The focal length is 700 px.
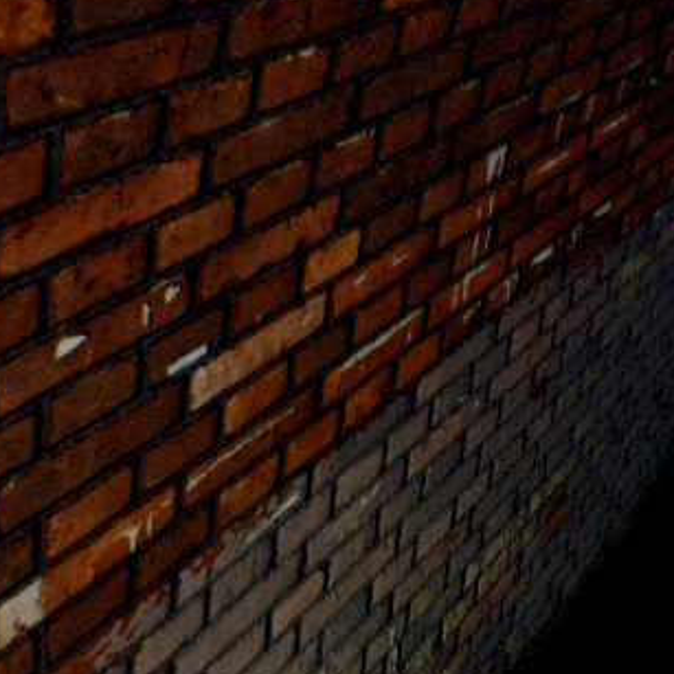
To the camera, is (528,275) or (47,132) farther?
(528,275)

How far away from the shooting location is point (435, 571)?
1849mm

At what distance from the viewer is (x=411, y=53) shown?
4.58ft

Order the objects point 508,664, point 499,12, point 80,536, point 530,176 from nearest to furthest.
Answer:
point 80,536, point 499,12, point 530,176, point 508,664

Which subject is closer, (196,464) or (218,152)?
(218,152)

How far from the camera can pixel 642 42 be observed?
6.78ft

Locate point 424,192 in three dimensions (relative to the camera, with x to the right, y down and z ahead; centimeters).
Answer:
(20, -30, 154)

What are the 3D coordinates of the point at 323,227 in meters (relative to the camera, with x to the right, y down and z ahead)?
(-0.02, -0.20, 1.35)

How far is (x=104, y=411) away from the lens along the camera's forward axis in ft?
3.67

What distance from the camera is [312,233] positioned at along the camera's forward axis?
4.39 ft

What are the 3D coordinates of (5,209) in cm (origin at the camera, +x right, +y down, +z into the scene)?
(-41, -15, 95)

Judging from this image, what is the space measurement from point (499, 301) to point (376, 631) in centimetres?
91

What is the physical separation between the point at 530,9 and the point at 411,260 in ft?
2.07

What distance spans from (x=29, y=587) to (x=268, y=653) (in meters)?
0.58

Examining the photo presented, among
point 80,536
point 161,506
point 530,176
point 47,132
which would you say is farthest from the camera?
point 530,176

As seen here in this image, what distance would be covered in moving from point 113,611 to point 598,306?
1.71 metres

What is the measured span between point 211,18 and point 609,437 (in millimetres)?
1997

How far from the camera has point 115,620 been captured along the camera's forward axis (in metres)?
1.20

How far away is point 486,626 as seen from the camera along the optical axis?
2.08 m

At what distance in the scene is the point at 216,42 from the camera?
3.57 feet

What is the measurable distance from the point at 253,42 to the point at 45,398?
62 cm

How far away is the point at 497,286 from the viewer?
1.81 metres

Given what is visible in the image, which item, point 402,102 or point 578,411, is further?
point 578,411
